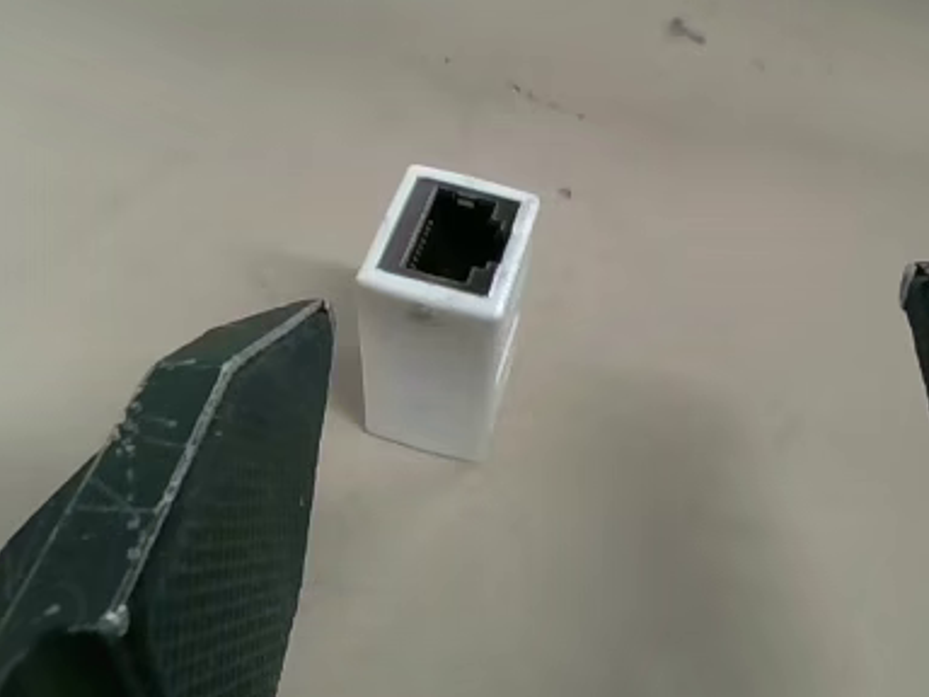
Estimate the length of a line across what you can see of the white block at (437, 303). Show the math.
True span ≈ 3.5 cm
Edge pixels: (410, 443), (463, 174)
Span in the image = √((463 − 410)² + (443 − 174)²) = 274 px
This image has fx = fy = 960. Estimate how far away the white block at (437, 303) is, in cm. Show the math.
Distance = focal length × true span ÷ span in the image = 960 × 3.5 ÷ 274 = 12.3 cm
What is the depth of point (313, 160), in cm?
15.3
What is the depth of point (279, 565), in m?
0.082
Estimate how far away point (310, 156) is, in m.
0.153
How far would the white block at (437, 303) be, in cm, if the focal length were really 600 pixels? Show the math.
Distance = focal length × true span ÷ span in the image = 600 × 3.5 ÷ 274 = 7.7 cm
